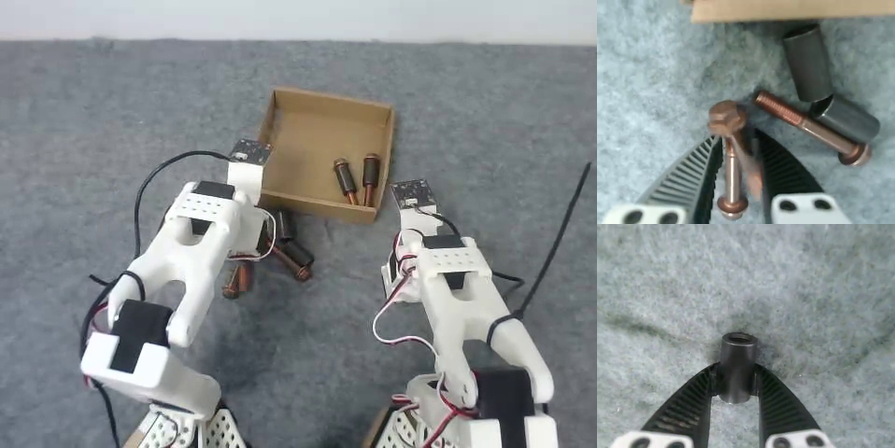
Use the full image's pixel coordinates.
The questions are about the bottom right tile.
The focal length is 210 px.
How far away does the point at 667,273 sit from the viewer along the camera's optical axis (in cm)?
11.1

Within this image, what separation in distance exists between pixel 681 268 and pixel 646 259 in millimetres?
18

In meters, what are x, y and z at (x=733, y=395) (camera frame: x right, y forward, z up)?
(-0.006, 0.113, -0.033)

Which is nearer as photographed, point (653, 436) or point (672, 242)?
point (653, 436)

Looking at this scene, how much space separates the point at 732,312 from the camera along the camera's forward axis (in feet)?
0.385

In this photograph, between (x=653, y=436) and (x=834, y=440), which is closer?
(x=653, y=436)

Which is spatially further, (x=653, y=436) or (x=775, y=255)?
(x=775, y=255)

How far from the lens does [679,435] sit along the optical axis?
7.5 centimetres

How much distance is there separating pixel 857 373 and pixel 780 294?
0.068 metres

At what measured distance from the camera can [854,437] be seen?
5.66 inches

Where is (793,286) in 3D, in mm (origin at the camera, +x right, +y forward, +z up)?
(26, 111, 25)

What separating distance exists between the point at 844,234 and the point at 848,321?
4.5cm

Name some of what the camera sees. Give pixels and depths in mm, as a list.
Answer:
- upright dark sleeve (737, 359): 107 mm

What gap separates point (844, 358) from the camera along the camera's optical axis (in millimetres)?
125

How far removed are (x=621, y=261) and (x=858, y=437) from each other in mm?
181

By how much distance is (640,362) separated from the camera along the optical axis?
130 mm

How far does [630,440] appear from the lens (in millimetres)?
68

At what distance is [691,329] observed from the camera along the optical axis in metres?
0.122
